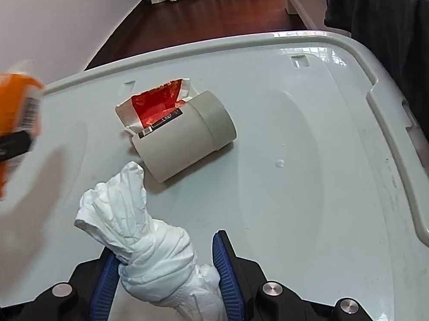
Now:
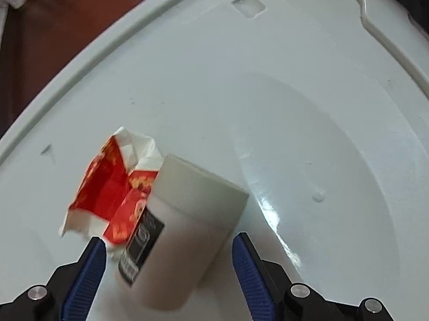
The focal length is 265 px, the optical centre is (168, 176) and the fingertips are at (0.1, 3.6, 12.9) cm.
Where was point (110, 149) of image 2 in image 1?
[174, 86]
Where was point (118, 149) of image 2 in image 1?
[179, 89]
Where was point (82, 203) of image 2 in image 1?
[137, 105]
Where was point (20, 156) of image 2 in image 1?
[106, 80]
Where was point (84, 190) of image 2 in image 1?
[144, 98]
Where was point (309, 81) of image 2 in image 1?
[308, 109]
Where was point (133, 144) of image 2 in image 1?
[188, 91]
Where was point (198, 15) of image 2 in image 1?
[267, 55]
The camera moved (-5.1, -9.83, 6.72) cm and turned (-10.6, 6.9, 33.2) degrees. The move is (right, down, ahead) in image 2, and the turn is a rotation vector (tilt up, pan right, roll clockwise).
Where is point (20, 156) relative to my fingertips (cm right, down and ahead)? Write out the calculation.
In image 1: (106, 80)
Lens distortion: large, but it has little effect on this depth
With the camera's turn undone = (106, 80) rotated by (10.6, -6.9, -33.2) degrees = (3, 84)
Shift in y = 84 - 156 = -72 px
Pixels from centre = 84 - 176 = -92 px
Depth = (focal length * move down - pixels from centre * move ahead) / shift = (265 * (-9.83) - (-92) * 6.72) / (-72) = (-2604.95 - (-618.24)) / (-72) = -1986.71 / (-72) = 27.6 cm
Right of the camera: about -17.6 cm
Down from the camera: about -2.3 cm
From the fingertips = (right, down, depth) - fingertips = (-17.6, -2.3, 27.6) - (0.1, 3.6, 12.9) = (-17.7, -5.9, 14.7) cm
Is that point where the fingertips would close? no
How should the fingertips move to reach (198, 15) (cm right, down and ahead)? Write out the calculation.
In image 1: (267, 55)
Lens distortion: large, but it has little effect on this depth
With the camera's turn undone = (267, 55) rotated by (10.6, -6.9, -33.2) degrees = (139, -35)
Shift in x = 139 - 198 = -59 px
Pixels from centre = 139 - 168 = -29 px
Depth = (focal length * move right - pixels from centre * move ahead) / shift = (265 * (-5.1) - (-29) * 6.72) / (-59) = (-1351.5 - (-194.88)) / (-59) = -1156.62 / (-59) = 19.6 cm
Right of the camera: about 2.5 cm
Down from the camera: about -13.9 cm
From the fingertips = (right, down, depth) - fingertips = (2.5, -13.9, 19.6) - (0.1, 3.6, 12.9) = (2.4, -17.5, 6.7) cm
Is that point where the fingertips would close? no
